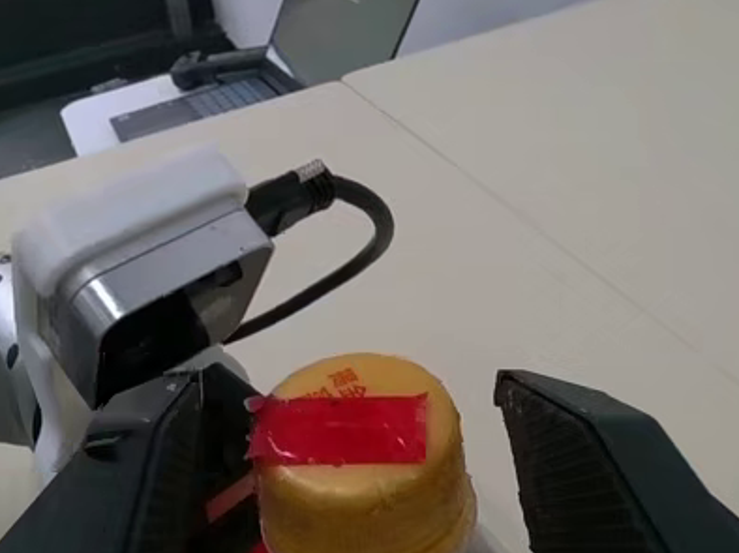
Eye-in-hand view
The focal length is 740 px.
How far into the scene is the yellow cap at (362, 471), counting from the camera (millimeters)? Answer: 89 mm
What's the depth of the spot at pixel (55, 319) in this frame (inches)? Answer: 5.1 in
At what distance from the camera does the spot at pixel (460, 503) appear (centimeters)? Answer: 9.6 cm
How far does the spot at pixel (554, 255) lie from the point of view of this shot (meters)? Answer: 0.443 m
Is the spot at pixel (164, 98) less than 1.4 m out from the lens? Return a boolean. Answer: true
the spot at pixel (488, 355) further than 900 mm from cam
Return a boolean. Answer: false
